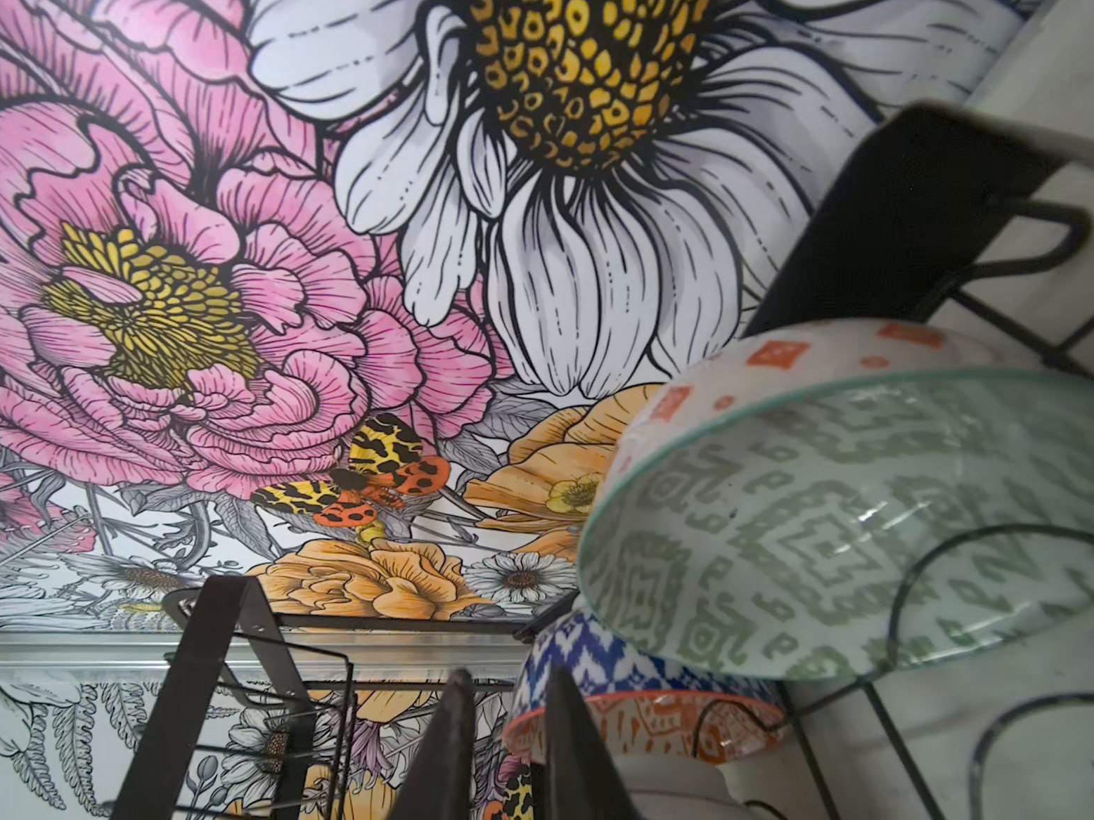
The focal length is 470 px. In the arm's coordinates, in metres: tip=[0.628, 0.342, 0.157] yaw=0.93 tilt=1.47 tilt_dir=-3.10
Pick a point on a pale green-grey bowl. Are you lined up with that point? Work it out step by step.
Pale green-grey bowl: pixel (869, 524)
Where the gripper would land, going straight down: (1007, 686)
Gap right in the picture: about -0.021 m
Gap up in the picture: about 0.040 m
Picture right, in the arm's axes = (cos(yaw), sin(yaw)) = (cos(0.93), sin(0.93)) = (0.598, 0.802)
Picture up, in the arm's axes = (-sin(yaw), cos(yaw)) = (-0.802, 0.598)
Move = gap right * picture right + gap up * picture up = -0.021 * (0.598, 0.802) + 0.040 * (-0.802, 0.598) = (-0.045, 0.007) m
New position = tip + move = (0.628, 0.342) + (-0.045, 0.007) = (0.583, 0.349) m
Distance to move = sqrt((-0.045)^2 + 0.007^2) = 0.046 m
Lined up (within 0.02 m)? 0.046 >= 0.02, so no
